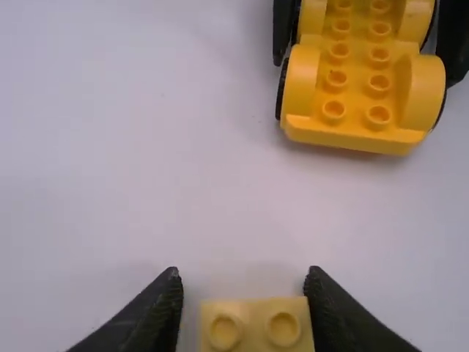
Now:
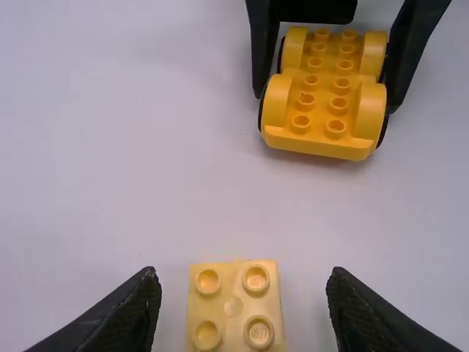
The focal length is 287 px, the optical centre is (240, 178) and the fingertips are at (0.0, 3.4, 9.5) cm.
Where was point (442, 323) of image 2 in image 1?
out of view
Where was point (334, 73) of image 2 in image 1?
[366, 40]
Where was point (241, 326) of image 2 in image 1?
out of view
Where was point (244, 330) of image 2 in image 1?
out of view
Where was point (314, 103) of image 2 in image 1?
[347, 82]
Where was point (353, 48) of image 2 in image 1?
[388, 5]
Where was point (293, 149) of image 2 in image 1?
[322, 143]
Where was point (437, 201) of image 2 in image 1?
out of view
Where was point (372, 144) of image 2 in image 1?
[423, 135]
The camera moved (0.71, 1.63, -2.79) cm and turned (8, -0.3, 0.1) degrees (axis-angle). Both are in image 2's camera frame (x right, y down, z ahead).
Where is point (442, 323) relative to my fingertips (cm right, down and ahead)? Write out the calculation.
Same point in image 1: out of view, so can't triangulate
Estimated depth ≈ 10.5 cm
Right of the camera = (x - centre x) * depth / focal length = (442 - 240) * 10.5 / 287 = 7.4 cm
Down from the camera = (y - centre y) * depth / focal length = (323 - 178) * 10.5 / 287 = 5.3 cm
Offset = (right, down, depth) - fingertips = (7.4, 5.3, 10.5) - (0.0, 3.4, 9.5) = (7.4, 1.9, 1.0) cm
Between the fingers? no
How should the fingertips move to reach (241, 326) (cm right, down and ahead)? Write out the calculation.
Same point in image 1: out of view, so can't triangulate
Estimated depth ≈ 8.8 cm
Right of the camera = (x - centre x) * depth / focal length = (241 - 240) * 8.8 / 287 = 0.0 cm
Down from the camera = (y - centre y) * depth / focal length = (326 - 178) * 8.8 / 287 = 4.5 cm
Offset = (right, down, depth) - fingertips = (0.0, 4.5, 8.8) - (0.0, 3.4, 9.5) = (0.0, 1.1, -0.7) cm
Between the fingers? yes
